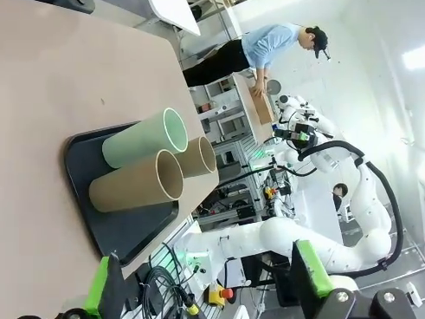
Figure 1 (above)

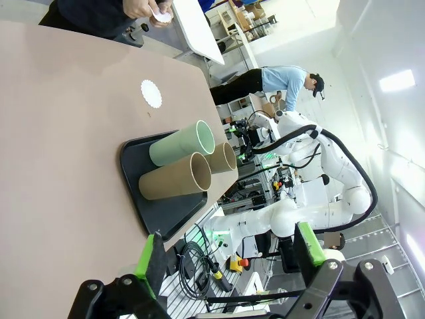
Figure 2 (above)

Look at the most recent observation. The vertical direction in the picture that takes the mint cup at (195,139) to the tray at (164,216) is down.
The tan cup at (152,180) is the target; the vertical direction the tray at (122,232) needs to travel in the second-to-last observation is up.
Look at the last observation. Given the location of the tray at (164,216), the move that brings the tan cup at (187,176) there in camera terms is 74 millimeters to the left, 113 millimeters down and 125 millimeters forward.
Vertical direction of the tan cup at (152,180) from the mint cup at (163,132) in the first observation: down
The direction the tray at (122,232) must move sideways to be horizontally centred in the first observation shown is right.
